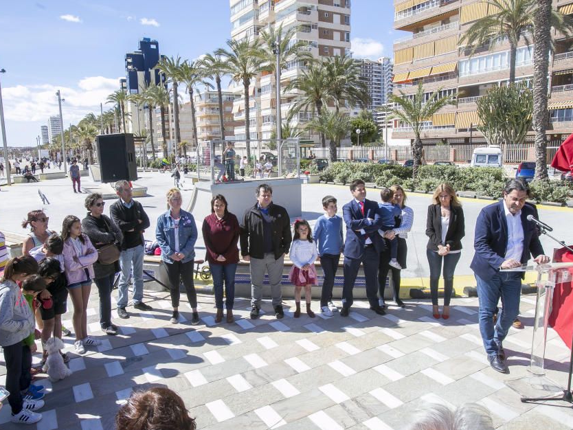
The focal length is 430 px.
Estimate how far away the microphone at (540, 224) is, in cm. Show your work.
Edge pixels: (527, 216), (551, 231)
True size parallel to the image plane ≈ 26.4 cm
Size in the image = √((551 - 527)² + (231 - 216)²) = 28 px
Distance = focal length × true size / size in the image = 430 × 26.4 / 28 = 405.4 cm
